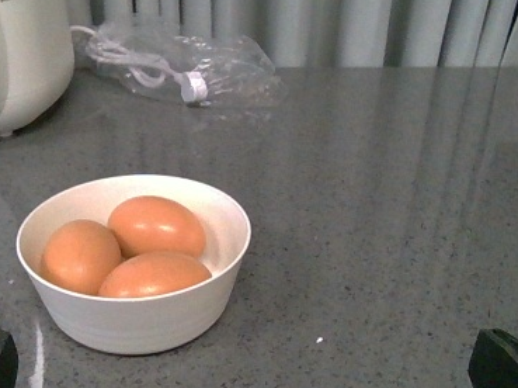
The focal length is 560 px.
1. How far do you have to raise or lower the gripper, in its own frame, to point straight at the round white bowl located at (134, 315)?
Down: 0.087 metres.
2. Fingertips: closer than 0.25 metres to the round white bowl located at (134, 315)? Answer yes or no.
Yes.
